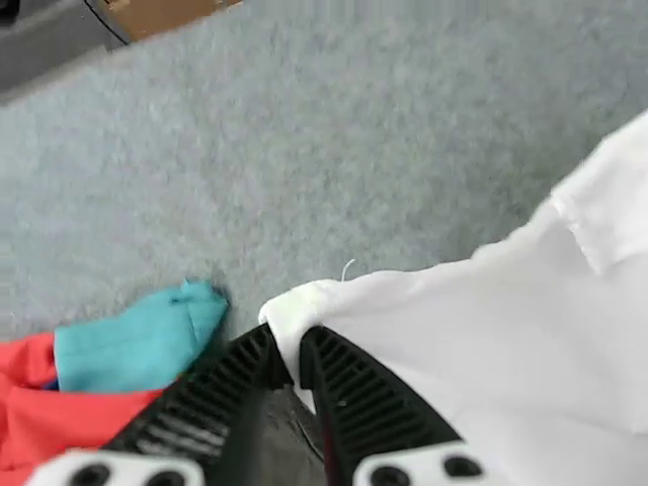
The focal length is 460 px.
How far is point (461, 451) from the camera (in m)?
0.076
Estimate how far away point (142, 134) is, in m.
0.381
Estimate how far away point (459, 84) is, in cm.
32.3
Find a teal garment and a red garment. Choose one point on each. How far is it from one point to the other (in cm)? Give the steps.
Teal garment: at (138, 349), depth ~ 30.7 cm
Red garment: at (44, 424), depth ~ 28.2 cm
Difference in the image plane ~ 6.3 cm
Depth difference = 30.7 - 28.2 = 2.5 cm
Straight-line distance = sqrt(difference in the image plane**2 + depth difference**2) = sqrt(6.3**2 + 2.5**2) = 6.8 cm
